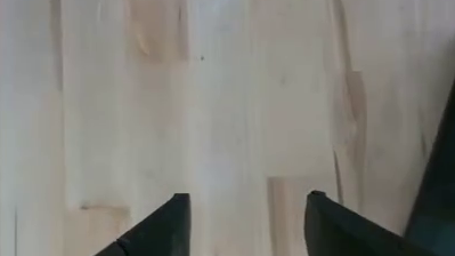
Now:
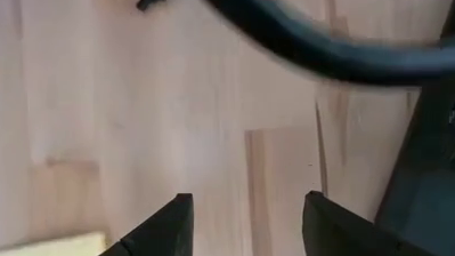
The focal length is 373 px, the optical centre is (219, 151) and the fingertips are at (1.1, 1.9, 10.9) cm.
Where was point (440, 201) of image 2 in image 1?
out of view
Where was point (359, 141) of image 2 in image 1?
[376, 187]
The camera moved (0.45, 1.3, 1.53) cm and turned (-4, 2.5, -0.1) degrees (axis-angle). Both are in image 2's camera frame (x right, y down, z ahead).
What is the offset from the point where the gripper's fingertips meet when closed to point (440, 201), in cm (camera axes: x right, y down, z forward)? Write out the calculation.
Same point in image 1: out of view, so can't triangulate
Depth ≈ 22.1 cm
Right of the camera ≈ 13.3 cm
Down from the camera ≈ 3.0 cm
Offset = (right, down, depth) - fingertips = (13.3, 3.0, 22.1) - (1.1, 1.9, 10.9) = (12.2, 1.1, 11.2) cm
Is that point where the fingertips would close? no
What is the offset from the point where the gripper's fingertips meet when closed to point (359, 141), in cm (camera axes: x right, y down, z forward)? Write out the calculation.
Same point in image 1: (376, 187)
Lens distortion: small
With the camera's turn undone = (376, 187) rotated by (4, -2.5, 0.1) degrees = (357, 161)
Parallax in y = 161 - 141 = 20 px
Pixels from centre = 161 - 151 = 10 px
Depth = (focal length × move down - pixels from centre × move ahead) / parallax = (373 × 1.3 - 10 × 1.53) / 20 = (484.9 - 15.3) / 20 = 469.6 / 20 = 23.5 cm
Right of the camera = (x - centre x) × depth / focal length = (359 - 219) × 23.5 / 373 = 8.8 cm
Down from the camera = (y - centre y) × depth / focal length = (141 - 151) × 23.5 / 373 = -0.6 cm
Offset = (right, down, depth) - fingertips = (8.8, -0.6, 23.5) - (1.1, 1.9, 10.9) = (7.7, -2.5, 12.6) cm
Is that point where the fingertips would close? no
